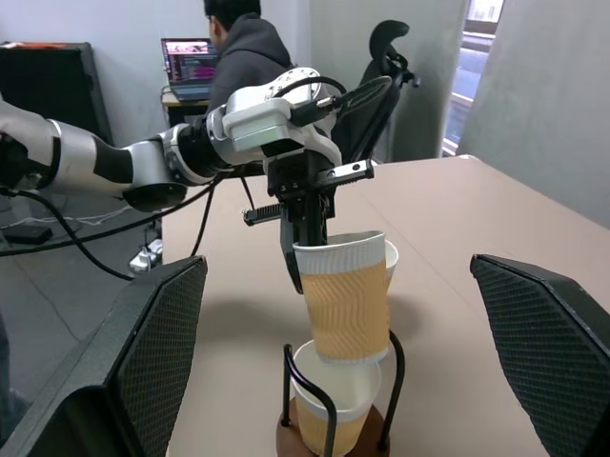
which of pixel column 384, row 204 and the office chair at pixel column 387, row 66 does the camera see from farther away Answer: The office chair at pixel column 387, row 66
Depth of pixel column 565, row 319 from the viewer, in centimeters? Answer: Approximately 6.9 centimeters
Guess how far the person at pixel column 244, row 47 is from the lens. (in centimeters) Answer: Approximately 113.8 centimeters
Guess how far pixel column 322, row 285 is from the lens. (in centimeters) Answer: Approximately 25.8 centimeters
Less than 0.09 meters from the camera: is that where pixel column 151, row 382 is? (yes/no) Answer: Yes
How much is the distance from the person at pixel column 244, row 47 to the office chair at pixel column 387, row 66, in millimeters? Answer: Approximately 470 millimeters
